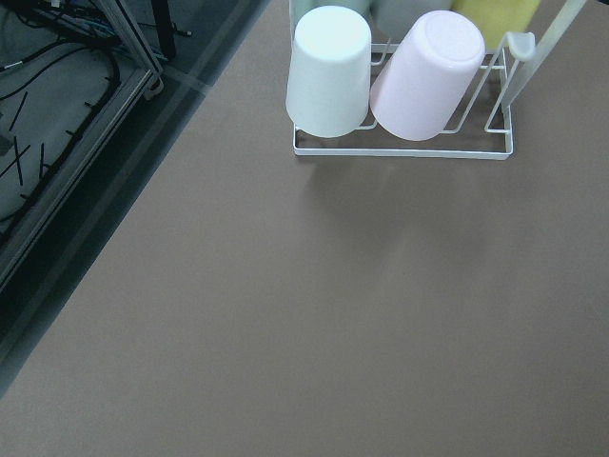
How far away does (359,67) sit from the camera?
333 millimetres

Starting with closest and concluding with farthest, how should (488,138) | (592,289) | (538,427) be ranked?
(538,427) < (592,289) < (488,138)

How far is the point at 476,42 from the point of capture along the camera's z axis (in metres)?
0.324

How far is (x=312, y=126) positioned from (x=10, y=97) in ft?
4.391

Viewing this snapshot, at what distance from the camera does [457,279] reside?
439 mm

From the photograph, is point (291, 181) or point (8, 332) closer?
point (291, 181)

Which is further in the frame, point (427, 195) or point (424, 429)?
point (427, 195)

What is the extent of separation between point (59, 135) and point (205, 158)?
1.042 metres

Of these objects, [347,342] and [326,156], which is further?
[326,156]

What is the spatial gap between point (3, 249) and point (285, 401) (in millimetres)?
1148

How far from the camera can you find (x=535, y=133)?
0.475 metres

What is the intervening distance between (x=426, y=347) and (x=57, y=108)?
4.352ft

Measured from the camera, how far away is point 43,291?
1295 mm

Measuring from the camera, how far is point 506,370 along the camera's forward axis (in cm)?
41.6

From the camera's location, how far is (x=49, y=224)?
134.9cm

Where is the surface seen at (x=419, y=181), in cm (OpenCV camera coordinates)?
(12.0, -5.2, 46.6)

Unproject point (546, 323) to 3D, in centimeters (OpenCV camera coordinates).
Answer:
(23.3, 8.9, 42.6)

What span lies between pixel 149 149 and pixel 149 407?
1.135 meters

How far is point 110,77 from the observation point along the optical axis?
4.371 ft

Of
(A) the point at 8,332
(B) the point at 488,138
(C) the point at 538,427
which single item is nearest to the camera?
(C) the point at 538,427

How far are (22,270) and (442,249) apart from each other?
51.63 inches

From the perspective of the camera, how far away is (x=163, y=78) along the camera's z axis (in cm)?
147.2

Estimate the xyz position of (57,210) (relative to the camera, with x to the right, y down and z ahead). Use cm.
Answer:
(-71.4, -5.8, 127.6)
